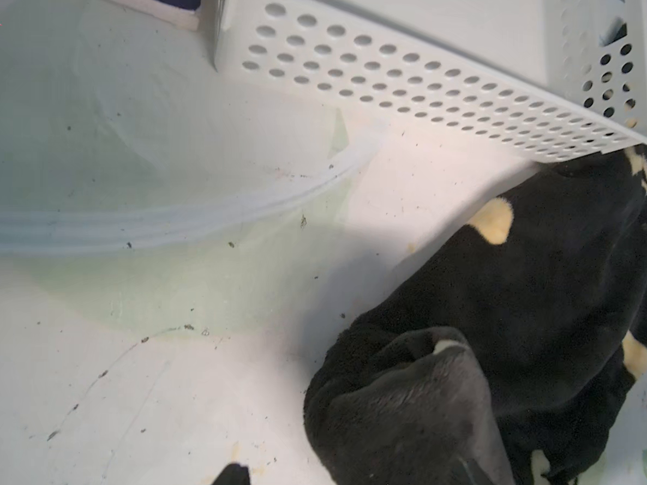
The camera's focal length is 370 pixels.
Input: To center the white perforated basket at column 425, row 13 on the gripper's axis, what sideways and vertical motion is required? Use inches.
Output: You'd move 2.2 inches right and 4.4 inches up.
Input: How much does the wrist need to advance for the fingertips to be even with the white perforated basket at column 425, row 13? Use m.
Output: Roughly 0.271 meters.
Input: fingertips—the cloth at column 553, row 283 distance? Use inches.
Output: About 10.5 inches straight-line.
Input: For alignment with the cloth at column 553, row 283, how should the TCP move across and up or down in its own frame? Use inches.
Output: It's 6.5 inches right and 2.9 inches down.
